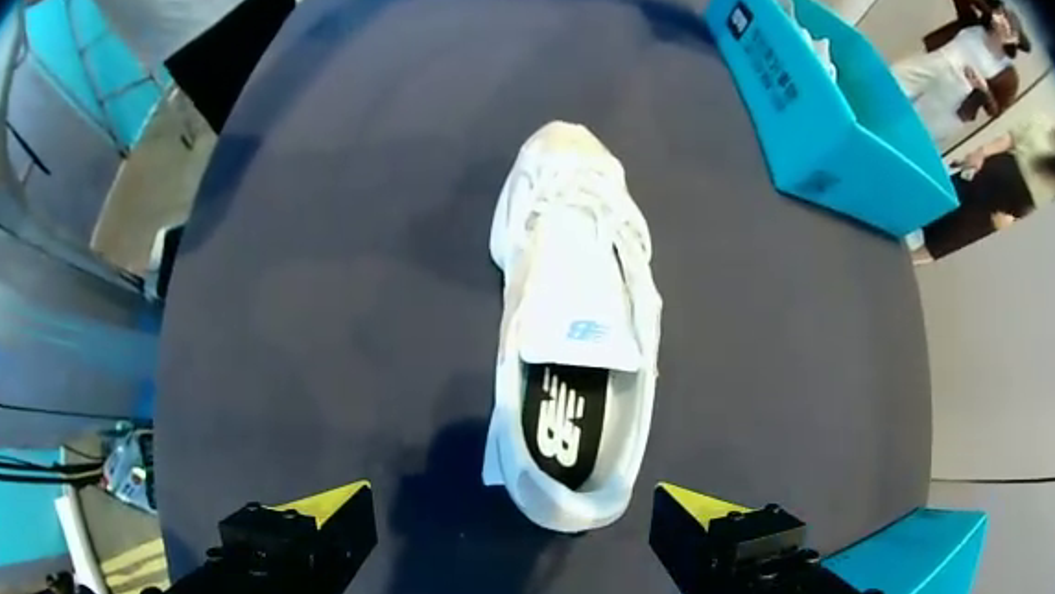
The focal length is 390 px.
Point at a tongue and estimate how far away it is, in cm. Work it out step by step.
Position in the image: (576, 320)
Edges: (526, 292), (626, 292)
Span in the image = 626 − 526 = 100 px
Physical span ≈ 5.3 cm
Depth = focal length × physical span / span in the image = 390 × 5.3 / 100 = 20.7 cm
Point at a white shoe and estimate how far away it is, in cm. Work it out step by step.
Position in the image: (568, 244)
Edges: (503, 325), (660, 330)
Span in the image = √((660 − 503)² + (330 − 325)²) = 157 px
Physical span ≈ 8.5 cm
Depth = focal length × physical span / span in the image = 390 × 8.5 / 157 = 21.1 cm
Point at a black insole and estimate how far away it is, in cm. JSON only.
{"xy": [565, 401], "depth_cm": 24.5}
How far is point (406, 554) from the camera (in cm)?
25.6
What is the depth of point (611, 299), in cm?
19.5
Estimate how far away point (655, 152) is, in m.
0.330
